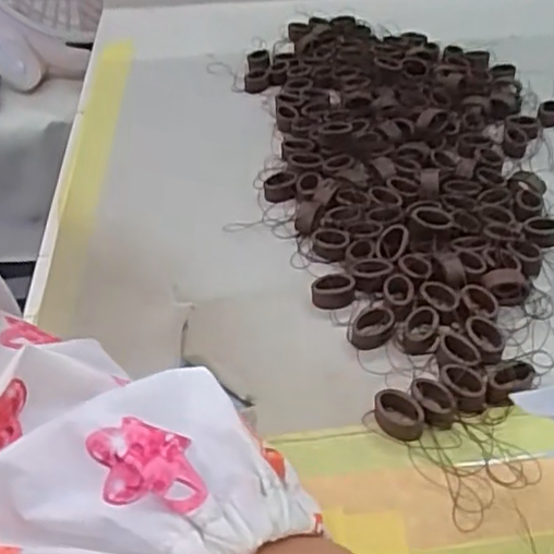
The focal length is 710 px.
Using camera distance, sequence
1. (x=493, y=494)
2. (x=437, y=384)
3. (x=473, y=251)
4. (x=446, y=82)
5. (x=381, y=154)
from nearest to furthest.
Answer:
(x=493, y=494)
(x=437, y=384)
(x=473, y=251)
(x=381, y=154)
(x=446, y=82)

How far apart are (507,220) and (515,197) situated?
28 millimetres

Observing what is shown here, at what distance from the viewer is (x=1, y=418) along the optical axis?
219 mm

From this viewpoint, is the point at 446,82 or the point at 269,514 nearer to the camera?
the point at 269,514

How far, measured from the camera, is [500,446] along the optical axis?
261mm

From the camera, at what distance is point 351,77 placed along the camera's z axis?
495 mm

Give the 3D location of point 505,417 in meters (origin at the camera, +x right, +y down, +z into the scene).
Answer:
(0.090, 0.055, 0.272)

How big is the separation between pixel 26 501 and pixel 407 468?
0.13 metres

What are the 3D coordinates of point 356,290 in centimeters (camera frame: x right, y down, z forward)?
(3.7, 0.6, 32.7)

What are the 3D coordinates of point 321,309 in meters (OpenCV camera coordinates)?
(0.021, 0.015, 0.326)

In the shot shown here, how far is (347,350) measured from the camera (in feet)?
1.01

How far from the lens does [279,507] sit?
0.649 ft

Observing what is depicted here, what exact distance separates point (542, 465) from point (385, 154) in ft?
0.71

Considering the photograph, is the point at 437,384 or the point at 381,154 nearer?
the point at 437,384

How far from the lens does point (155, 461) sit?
193 mm

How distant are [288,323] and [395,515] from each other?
10.8cm

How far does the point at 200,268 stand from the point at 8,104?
1.413ft

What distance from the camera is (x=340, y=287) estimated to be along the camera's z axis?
1.070 ft

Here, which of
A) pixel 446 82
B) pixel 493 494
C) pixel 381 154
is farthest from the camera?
pixel 446 82

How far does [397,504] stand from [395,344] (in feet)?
0.24

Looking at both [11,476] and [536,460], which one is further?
[536,460]

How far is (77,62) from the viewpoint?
0.70 m

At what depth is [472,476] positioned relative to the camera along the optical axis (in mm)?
256
